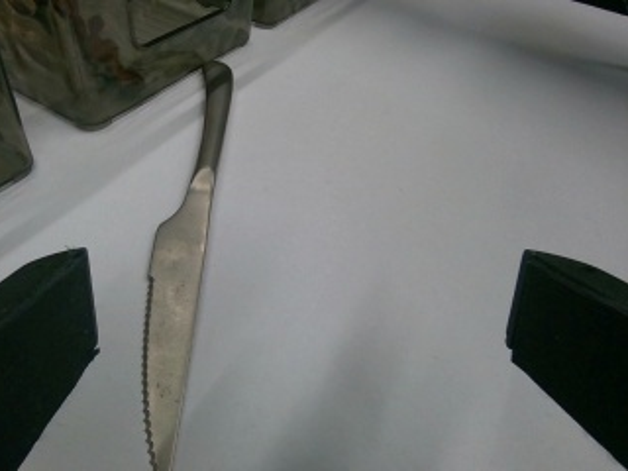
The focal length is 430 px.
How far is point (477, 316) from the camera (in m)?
0.17
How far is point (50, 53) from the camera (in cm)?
19.3
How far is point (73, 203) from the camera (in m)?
0.18
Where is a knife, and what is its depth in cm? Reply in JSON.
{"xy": [181, 242], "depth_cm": 17.4}
